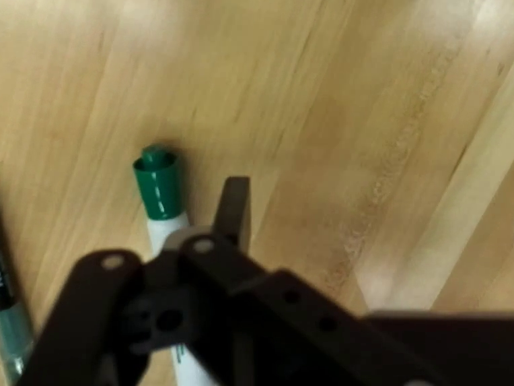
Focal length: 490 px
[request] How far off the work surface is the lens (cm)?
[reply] 20.1 cm
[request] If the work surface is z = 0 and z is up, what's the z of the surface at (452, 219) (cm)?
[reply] 0.0 cm
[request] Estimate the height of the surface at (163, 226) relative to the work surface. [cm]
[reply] 1.6 cm
